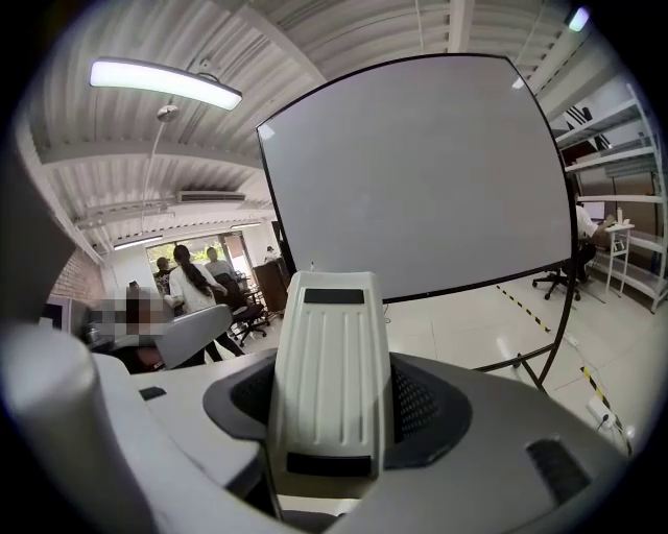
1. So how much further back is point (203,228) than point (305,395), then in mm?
The front-to-back separation from point (305,395) back to point (203,228) is 3828 mm.
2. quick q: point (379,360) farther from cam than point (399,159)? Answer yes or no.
no
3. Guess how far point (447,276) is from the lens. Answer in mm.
The camera depth at point (447,276) is 447 mm.
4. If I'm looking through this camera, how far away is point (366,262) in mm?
From the viewpoint of this photo, point (366,262) is 527 mm away.
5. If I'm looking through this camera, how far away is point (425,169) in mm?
From where the picture was taken, point (425,169) is about 391 mm away.
